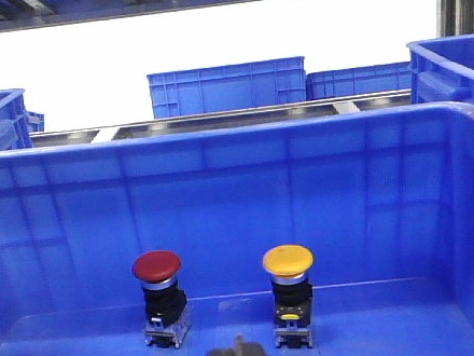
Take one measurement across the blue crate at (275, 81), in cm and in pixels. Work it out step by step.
Real size ~ 42.9 cm
Edge pixels: (151, 97), (305, 78)
Size in pixels = sqrt((305 - 151)**2 + (97 - 78)**2) = 155 px
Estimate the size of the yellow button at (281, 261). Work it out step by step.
Real size ~ 3.7 cm
Edge pixels: (263, 261), (312, 261)
Size in pixels = 312 - 263 = 49 px
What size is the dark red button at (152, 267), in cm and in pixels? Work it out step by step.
Real size ~ 3.8 cm
Edge pixels: (133, 267), (180, 267)
Size in pixels = 180 - 133 = 47 px
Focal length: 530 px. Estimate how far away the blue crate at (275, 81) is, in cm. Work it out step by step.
Distance from the camera = focal length * real size / size in pixels = 530 * 42.9 / 155 = 146.7 cm
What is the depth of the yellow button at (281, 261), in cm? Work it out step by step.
Distance from the camera = focal length * real size / size in pixels = 530 * 3.7 / 49 = 40.0 cm
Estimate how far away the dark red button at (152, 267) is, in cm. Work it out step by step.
Distance from the camera = focal length * real size / size in pixels = 530 * 3.8 / 47 = 42.9 cm
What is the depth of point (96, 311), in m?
0.508
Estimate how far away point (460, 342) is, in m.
0.413
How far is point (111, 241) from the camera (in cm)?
47.7
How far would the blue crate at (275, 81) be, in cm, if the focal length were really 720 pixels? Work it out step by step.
Distance from the camera = focal length * real size / size in pixels = 720 * 42.9 / 155 = 199.3 cm
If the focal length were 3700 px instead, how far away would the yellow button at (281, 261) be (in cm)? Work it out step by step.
Distance from the camera = focal length * real size / size in pixels = 3700 * 3.7 / 49 = 279.4 cm
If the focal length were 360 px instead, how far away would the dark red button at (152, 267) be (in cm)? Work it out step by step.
Distance from the camera = focal length * real size / size in pixels = 360 * 3.8 / 47 = 29.1 cm
